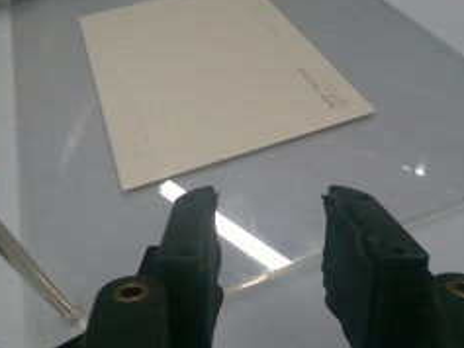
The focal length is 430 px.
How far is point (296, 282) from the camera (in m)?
0.162
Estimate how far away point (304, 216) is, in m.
0.182
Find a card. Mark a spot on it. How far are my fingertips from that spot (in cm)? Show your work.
Where the fingertips would meet: at (267, 218), depth ~ 11.2 cm
Card: at (212, 77), depth ~ 24.9 cm
Ahead = object depth - fingertip depth = 24.9 - 11.2 = 13.7 cm
Right of the fingertips ~ -2.2 cm
Down from the fingertips ~ -7.4 cm
Straight-line distance = sqrt(ahead**2 + right**2 + down**2) = sqrt(13.7**2 + (-2.2)**2 + (-7.4)**2) = 15.7 cm
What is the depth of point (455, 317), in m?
0.061
